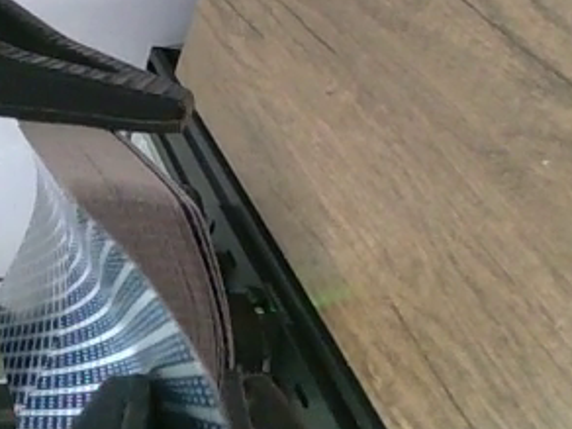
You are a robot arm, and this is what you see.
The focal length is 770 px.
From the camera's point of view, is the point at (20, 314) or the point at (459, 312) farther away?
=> point at (459, 312)
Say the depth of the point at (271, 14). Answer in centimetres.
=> 48.6
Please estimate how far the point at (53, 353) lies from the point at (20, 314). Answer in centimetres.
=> 2.0
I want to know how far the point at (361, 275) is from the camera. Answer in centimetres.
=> 40.2
